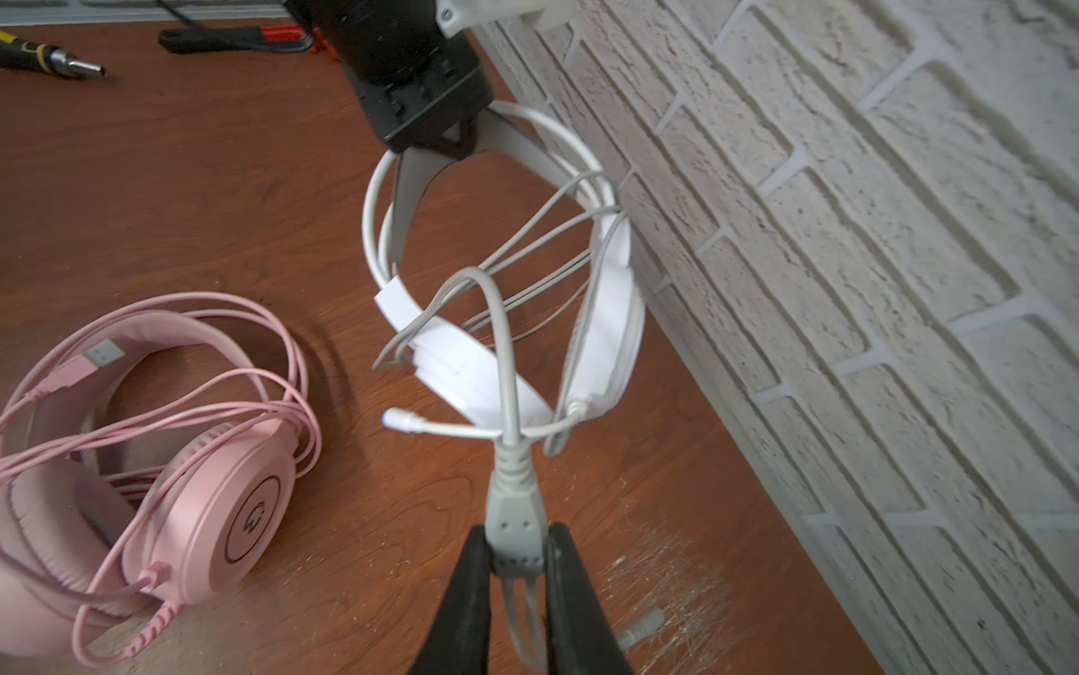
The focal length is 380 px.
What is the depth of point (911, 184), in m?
0.291
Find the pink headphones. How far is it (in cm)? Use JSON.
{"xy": [91, 554], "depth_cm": 20.7}
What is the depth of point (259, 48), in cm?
48.7
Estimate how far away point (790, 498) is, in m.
0.457
